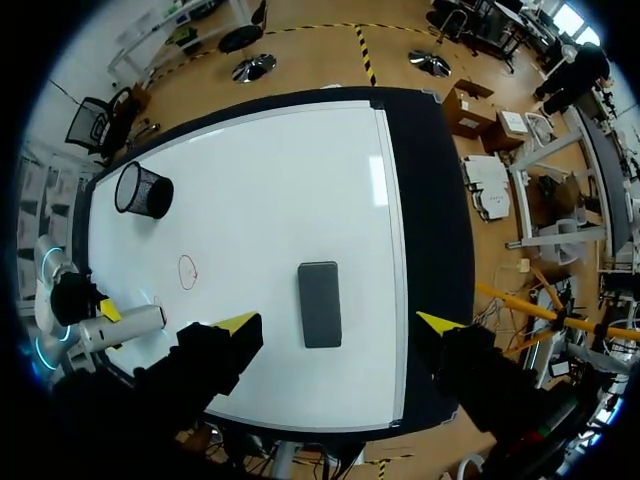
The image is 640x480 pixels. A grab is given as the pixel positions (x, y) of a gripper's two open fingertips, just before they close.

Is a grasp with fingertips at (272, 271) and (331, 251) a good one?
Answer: No

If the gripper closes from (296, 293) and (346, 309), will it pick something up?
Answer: Yes

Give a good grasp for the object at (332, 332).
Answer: [[296, 303], [347, 300]]

